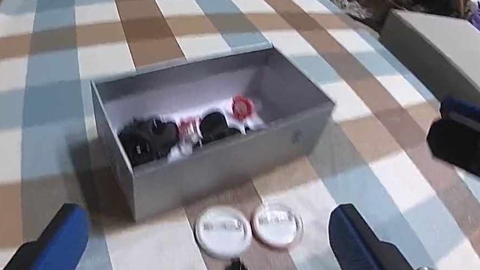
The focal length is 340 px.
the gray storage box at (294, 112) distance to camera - 31.8 cm
